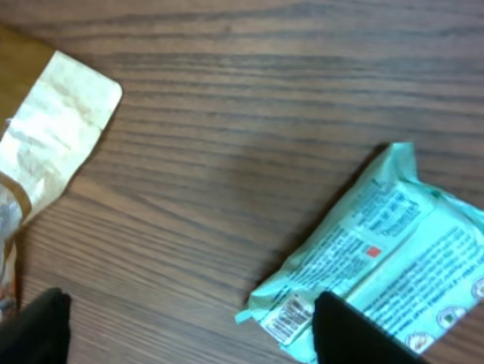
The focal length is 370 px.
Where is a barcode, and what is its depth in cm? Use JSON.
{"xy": [292, 318], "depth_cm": 19.2}
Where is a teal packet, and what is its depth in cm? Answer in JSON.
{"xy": [407, 252], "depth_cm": 16.3}
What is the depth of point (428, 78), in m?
0.174
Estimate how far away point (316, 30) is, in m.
0.184
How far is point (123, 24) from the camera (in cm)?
21.1
